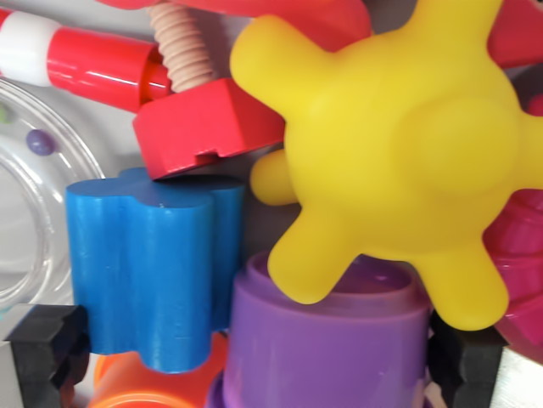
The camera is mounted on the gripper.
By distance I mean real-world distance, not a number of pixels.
The segment joining the spot at (x=517, y=201) and the spot at (x=448, y=91) has a length of five centimetres.
The range from the camera to the spot at (x=415, y=137) is seven centimetres.
Between the spot at (x=517, y=201) and the spot at (x=448, y=91), the greater distance from the camera belongs to the spot at (x=517, y=201).
From the camera, the spot at (x=205, y=231) is more distant than the spot at (x=359, y=112) by two centimetres.
The depth of the spot at (x=372, y=59) is seven centimetres.
Measured point to point, the spot at (x=205, y=231) and the spot at (x=415, y=137) are five centimetres apart.
